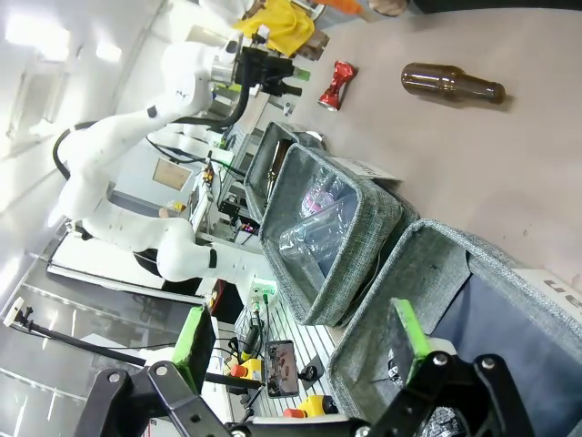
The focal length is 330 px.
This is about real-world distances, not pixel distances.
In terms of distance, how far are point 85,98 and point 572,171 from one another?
4195mm

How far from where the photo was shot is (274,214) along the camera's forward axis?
67.6 centimetres

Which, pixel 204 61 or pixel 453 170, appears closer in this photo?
pixel 453 170

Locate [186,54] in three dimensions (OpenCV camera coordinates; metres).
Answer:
(-0.238, -0.387, 0.656)

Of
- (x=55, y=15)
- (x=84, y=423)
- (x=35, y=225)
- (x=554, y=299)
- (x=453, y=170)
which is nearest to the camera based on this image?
(x=84, y=423)

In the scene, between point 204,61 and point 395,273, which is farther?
point 204,61

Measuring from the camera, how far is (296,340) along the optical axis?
0.86 meters

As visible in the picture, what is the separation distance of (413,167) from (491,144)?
0.14 meters

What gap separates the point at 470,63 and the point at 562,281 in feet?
1.13

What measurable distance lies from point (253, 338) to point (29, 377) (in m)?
2.60

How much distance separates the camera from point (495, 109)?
0.35m

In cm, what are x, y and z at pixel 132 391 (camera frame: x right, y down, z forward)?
(-5.1, 5.3, 8.8)

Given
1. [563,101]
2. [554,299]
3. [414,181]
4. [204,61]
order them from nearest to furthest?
[554,299] → [563,101] → [414,181] → [204,61]

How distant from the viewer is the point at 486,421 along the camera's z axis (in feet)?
0.24

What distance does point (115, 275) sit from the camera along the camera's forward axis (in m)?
3.62

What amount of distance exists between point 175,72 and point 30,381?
298.8 centimetres

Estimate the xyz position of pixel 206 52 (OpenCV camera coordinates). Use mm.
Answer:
(-193, -392, 666)

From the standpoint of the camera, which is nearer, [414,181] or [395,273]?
[395,273]

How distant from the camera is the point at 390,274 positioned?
0.34 m

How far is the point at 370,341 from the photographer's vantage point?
372 millimetres

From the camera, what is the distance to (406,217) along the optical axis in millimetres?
428

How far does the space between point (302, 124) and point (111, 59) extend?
12.073 ft

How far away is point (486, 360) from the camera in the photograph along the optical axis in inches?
3.50
